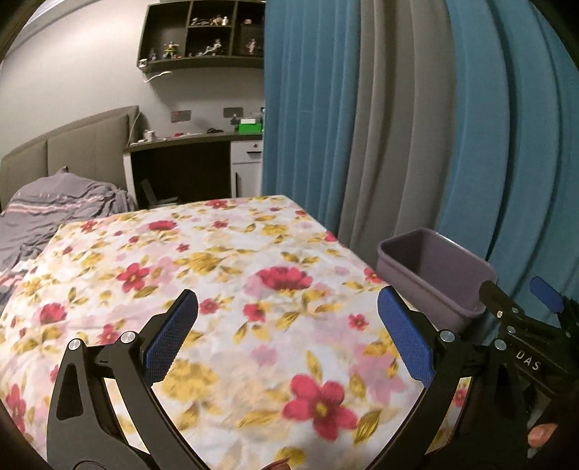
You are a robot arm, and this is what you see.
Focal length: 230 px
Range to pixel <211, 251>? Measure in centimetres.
41.2 cm
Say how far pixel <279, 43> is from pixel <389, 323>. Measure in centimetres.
138.4 cm
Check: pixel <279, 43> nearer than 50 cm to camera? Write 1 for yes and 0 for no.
0
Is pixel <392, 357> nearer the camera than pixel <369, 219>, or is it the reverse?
pixel <392, 357>
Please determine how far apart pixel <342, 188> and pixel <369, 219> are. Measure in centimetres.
13.5 cm
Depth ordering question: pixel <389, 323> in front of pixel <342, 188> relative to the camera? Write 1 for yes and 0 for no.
1
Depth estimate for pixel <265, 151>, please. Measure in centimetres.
132.3 cm
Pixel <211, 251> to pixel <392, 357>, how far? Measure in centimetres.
35.6 cm
